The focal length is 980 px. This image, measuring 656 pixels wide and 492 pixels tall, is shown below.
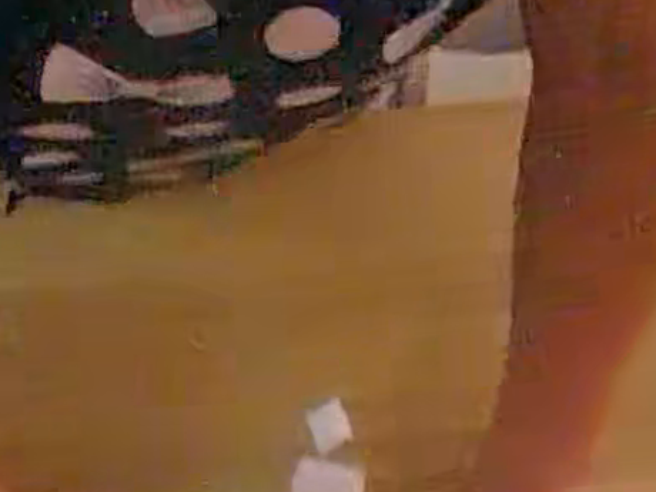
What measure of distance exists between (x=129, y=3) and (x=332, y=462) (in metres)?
0.33

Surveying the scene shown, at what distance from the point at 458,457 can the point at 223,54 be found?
11.48 inches

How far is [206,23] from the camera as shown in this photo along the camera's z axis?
0.973 ft

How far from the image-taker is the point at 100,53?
300mm

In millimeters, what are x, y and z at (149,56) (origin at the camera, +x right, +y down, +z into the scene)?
(-56, -59, 305)

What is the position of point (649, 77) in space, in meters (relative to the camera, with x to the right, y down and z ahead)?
(0.118, -0.062, 0.362)

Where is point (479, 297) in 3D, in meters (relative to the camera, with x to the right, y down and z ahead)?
(0.081, 0.027, 0.527)

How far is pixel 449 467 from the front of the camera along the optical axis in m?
0.52

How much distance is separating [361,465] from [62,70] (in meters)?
0.31

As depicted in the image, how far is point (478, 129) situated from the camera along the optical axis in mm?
540

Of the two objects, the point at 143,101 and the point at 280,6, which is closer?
the point at 280,6

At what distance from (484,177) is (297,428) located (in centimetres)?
17.3

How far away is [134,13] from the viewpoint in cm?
29.2

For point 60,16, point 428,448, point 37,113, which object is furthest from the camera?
point 428,448

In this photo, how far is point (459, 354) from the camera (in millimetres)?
528

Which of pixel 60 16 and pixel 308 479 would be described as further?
pixel 308 479

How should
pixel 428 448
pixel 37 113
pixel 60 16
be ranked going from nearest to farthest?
pixel 60 16 → pixel 37 113 → pixel 428 448

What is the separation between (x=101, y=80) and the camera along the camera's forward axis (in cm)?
31.0

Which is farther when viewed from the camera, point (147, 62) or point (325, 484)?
point (325, 484)

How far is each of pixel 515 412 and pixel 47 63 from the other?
0.26 meters

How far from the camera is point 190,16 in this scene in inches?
11.62

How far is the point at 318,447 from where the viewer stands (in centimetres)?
54.7
